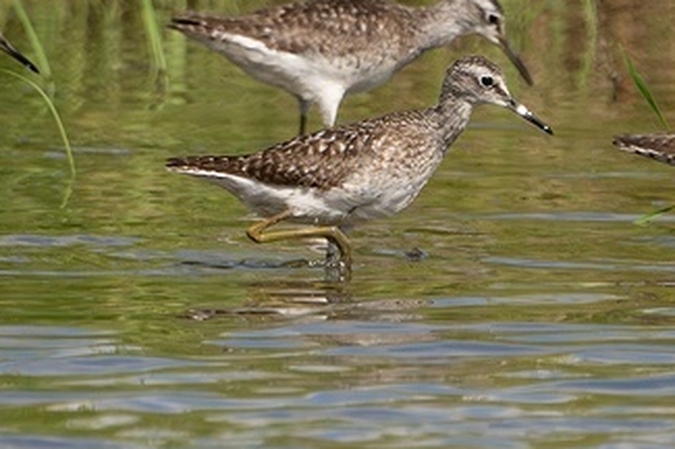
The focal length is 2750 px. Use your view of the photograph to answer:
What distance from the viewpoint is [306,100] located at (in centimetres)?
1700

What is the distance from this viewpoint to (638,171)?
49.4ft

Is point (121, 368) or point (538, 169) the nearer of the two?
point (121, 368)

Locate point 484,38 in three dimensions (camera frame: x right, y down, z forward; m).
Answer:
(1.00, -1.26, 18.62)

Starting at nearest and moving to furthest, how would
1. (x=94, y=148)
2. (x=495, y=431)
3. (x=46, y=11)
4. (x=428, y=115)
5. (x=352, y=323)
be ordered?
(x=495, y=431)
(x=352, y=323)
(x=428, y=115)
(x=94, y=148)
(x=46, y=11)

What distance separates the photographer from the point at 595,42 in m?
19.7

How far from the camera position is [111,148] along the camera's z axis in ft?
51.4

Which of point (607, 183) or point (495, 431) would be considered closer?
point (495, 431)

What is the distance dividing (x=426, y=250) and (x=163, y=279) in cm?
150

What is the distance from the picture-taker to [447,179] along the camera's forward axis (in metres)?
15.0

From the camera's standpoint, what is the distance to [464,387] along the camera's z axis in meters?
9.98

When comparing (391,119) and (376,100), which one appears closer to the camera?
(391,119)

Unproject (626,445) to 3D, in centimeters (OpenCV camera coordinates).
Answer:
(96, 74, 916)

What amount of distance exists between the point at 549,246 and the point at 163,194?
7.91ft

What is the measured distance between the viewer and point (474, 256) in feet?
41.5

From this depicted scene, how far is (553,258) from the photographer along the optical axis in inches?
494

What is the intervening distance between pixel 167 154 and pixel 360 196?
300cm

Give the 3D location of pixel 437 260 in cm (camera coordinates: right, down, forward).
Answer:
(46, 17, 1260)

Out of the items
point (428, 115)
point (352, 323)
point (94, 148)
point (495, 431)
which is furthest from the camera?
point (94, 148)

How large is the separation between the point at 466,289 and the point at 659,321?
104cm

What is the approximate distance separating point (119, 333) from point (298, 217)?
2.30 metres

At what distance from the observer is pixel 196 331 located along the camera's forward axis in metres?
10.9

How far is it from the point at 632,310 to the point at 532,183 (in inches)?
133
